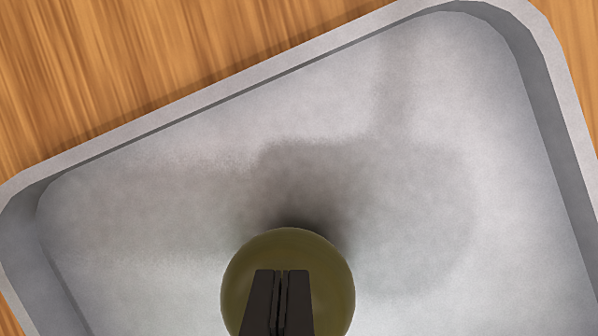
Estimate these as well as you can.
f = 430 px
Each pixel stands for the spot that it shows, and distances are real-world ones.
Question: distance from pixel (298, 179) to pixel (299, 238)?
Answer: 3.7 centimetres.

Question: What margin of depth does pixel (427, 288) have over pixel (299, 238)?
Answer: 3.4 centimetres.

Question: In terms of distance to the camera, which is greater: the ball at (292, 256) or the tray at (348, 157)?
Answer: The tray.

Question: What's the distance to pixel (457, 107) from the camera position?
Answer: 18.7 centimetres.

Question: How far from pixel (519, 13) is the tray at (348, 157)?
Answer: 8.7 centimetres.

Question: please estimate depth for pixel (298, 179)
Answer: 20.1 centimetres.

